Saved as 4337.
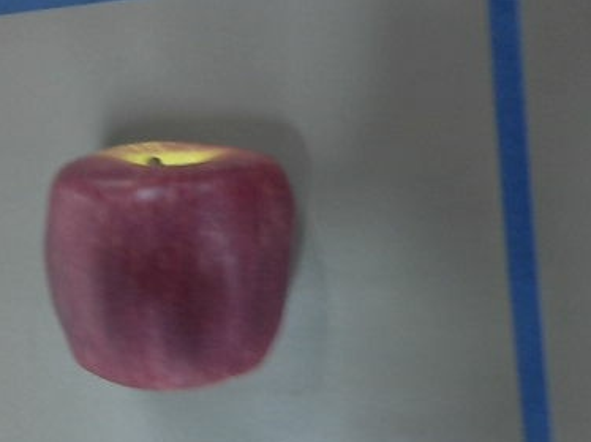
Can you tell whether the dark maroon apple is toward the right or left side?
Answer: Left
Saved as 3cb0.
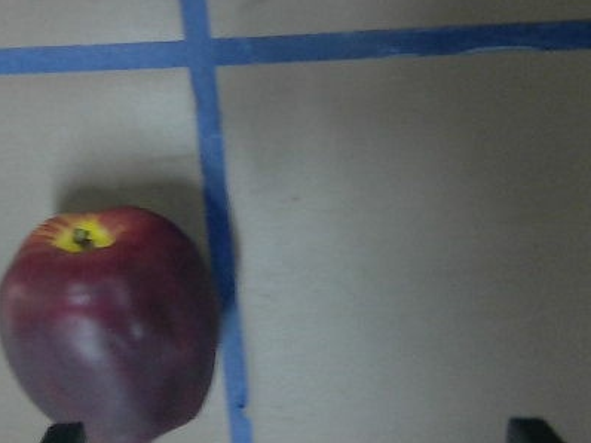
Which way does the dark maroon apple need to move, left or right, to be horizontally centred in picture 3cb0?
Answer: Right
